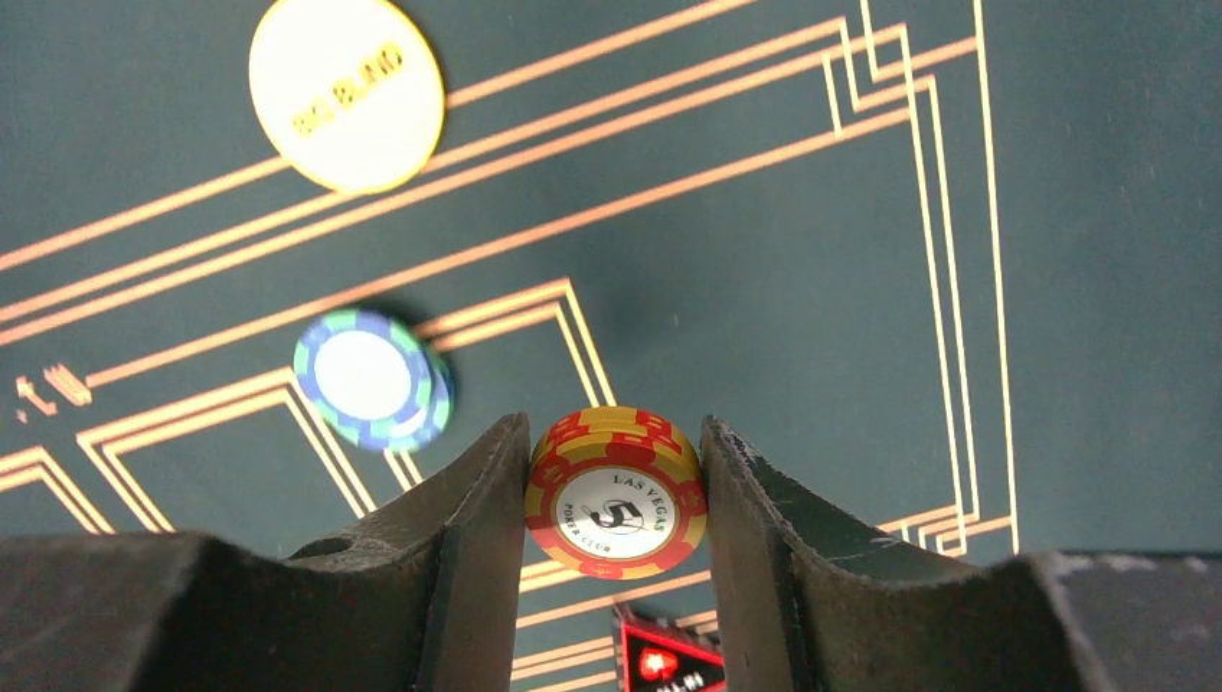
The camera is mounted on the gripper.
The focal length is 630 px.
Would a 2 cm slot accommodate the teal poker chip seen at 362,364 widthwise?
No.
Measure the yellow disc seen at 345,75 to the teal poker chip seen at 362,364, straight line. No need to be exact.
8 cm.
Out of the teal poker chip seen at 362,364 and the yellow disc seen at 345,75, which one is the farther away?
The teal poker chip.
